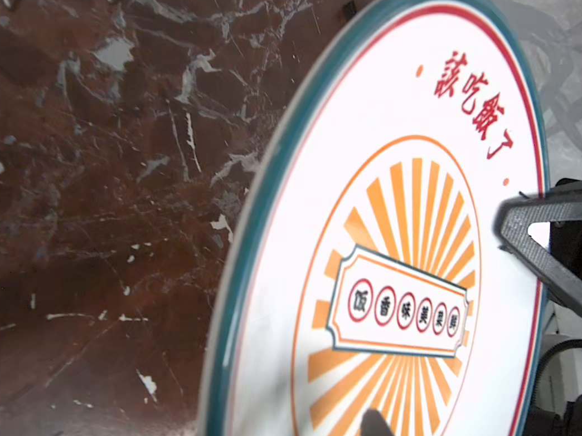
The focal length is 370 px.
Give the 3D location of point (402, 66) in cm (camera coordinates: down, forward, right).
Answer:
(-4.1, 10.8, 3.3)

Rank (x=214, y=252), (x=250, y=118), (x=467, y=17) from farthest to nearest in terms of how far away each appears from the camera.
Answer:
(x=250, y=118) → (x=214, y=252) → (x=467, y=17)

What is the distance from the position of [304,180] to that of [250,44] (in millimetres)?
205

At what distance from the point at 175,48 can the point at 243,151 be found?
0.221ft

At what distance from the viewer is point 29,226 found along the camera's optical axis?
16.5 centimetres

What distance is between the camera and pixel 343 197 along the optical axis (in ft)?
0.33

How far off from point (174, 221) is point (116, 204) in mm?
30

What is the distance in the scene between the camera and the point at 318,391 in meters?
0.10

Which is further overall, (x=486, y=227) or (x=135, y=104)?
(x=135, y=104)

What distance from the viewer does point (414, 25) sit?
103mm

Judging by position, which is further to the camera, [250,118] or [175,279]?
[250,118]

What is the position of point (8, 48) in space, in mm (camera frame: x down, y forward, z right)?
(-69, 167, -123)

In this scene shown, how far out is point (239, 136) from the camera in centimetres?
24.2

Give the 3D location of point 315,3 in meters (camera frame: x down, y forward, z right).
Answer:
(-0.164, 0.307, 0.021)

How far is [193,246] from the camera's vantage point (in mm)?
212

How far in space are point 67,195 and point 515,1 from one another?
2.223ft

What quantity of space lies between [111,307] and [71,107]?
90mm

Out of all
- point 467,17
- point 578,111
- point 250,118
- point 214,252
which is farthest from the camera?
point 578,111

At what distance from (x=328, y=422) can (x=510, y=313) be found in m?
0.13

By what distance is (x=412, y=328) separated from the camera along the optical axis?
0.466ft

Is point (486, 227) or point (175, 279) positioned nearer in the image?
point (486, 227)

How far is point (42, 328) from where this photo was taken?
6.41 inches

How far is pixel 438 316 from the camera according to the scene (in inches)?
6.11
